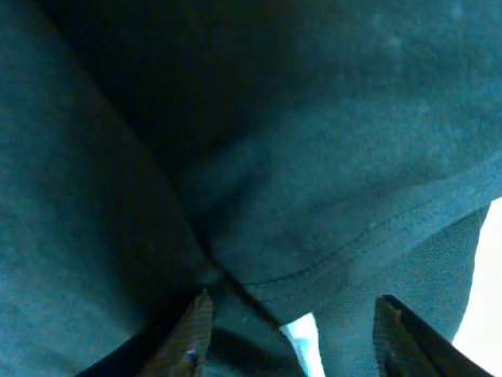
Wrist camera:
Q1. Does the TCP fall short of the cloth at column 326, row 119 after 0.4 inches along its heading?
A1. yes

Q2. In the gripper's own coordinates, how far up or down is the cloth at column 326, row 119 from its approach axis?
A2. 1.8 inches up

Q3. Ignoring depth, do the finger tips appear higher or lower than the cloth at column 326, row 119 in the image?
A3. lower

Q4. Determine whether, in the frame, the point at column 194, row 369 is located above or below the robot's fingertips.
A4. below

